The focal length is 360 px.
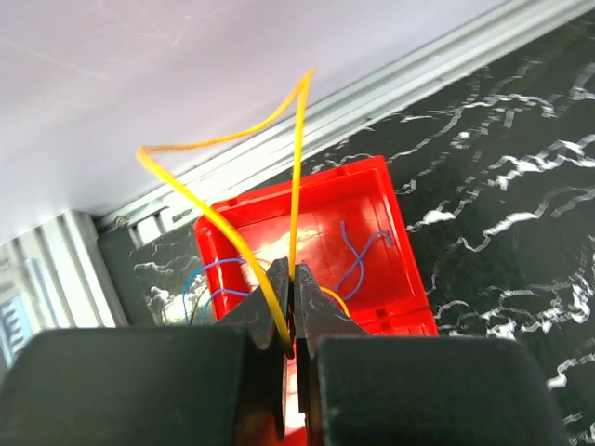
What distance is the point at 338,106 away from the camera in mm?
377

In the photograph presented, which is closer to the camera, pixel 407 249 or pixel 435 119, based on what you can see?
pixel 407 249

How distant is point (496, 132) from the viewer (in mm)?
348

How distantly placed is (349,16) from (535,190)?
0.233 m

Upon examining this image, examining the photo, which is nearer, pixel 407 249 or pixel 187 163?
pixel 407 249

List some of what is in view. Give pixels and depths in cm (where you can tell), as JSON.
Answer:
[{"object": "thin yellow cable", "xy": [297, 159]}, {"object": "red bin", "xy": [367, 181], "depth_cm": 30.3}]

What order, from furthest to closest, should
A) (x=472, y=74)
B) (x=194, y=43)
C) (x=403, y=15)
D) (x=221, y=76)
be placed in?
(x=472, y=74) > (x=403, y=15) > (x=221, y=76) > (x=194, y=43)

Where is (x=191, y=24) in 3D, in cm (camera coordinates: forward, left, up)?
(23.7, 7.1, 13.4)

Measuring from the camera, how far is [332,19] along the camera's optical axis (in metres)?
0.295

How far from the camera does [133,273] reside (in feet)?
1.276

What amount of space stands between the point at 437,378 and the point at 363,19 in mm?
344

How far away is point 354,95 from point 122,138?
0.755 feet

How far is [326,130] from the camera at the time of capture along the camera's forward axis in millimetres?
374

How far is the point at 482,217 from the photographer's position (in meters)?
0.341

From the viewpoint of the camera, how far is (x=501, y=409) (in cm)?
3.0

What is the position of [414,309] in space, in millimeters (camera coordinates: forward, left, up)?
(265, -85, -61)

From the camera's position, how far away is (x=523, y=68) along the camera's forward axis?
1.154 ft

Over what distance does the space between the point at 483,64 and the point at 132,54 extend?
1.055 feet
